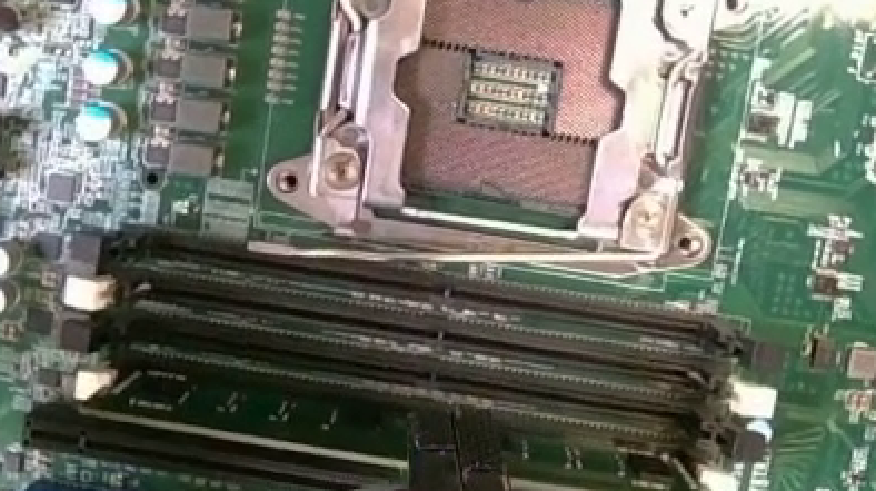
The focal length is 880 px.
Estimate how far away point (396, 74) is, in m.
0.196
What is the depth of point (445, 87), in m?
0.198
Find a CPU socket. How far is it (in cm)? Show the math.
Pixel: (514, 63)
Edge pixels: (324, 77), (697, 99)
Apparent size = sqrt((697 - 324)^2 + (99 - 77)^2) = 374 px
True size ≈ 8.3 cm
Depth = focal length * true size / apparent size = 880 * 8.3 / 374 = 19.5 cm
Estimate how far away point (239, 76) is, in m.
0.202
